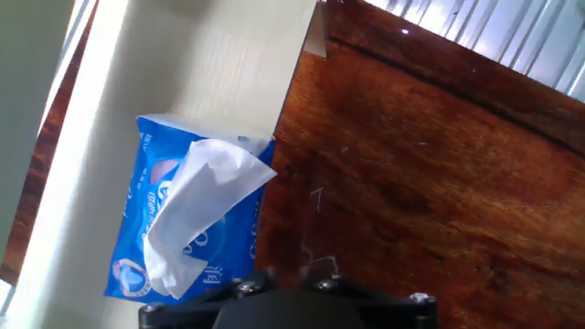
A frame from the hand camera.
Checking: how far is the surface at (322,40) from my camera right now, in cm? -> 50.1 centimetres
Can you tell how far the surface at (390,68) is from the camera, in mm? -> 568 millimetres
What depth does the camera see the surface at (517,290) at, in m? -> 0.575 metres
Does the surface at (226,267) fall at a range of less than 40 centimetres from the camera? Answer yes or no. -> yes
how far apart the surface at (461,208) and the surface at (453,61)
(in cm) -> 20.2 centimetres
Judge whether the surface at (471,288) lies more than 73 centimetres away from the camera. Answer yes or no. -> no
